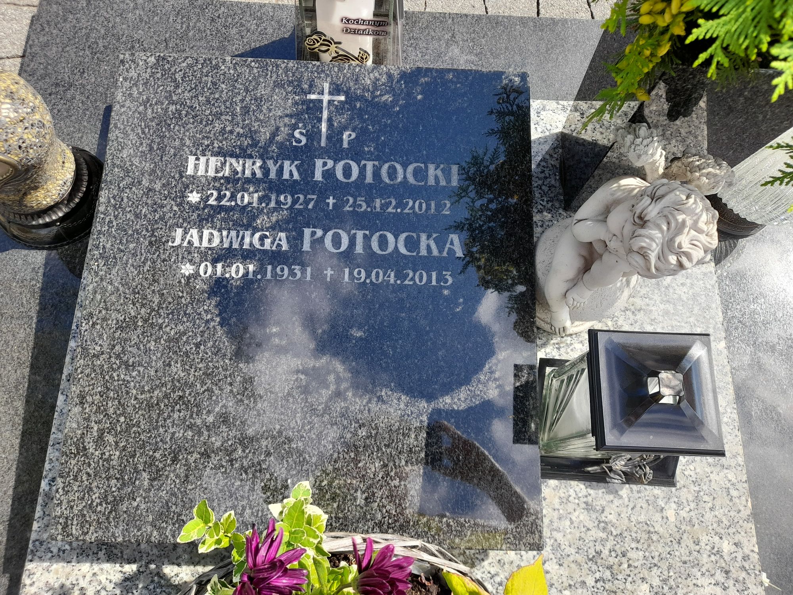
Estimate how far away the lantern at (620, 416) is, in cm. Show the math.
Edges: (540, 407), (718, 407)
Real size ≈ 16.3 cm
Size in the image = 718 − 540 = 178 px
Focal length ≈ 570 px
Distance = focal length × real size / size in the image = 570 × 16.3 / 178 = 52.2 cm
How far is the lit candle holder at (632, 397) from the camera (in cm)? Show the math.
Edges: (540, 406), (718, 406)
Real size ≈ 16.3 cm
Size in the image = 718 − 540 = 178 px
Distance = focal length × real size / size in the image = 570 × 16.3 / 178 = 52.2 cm
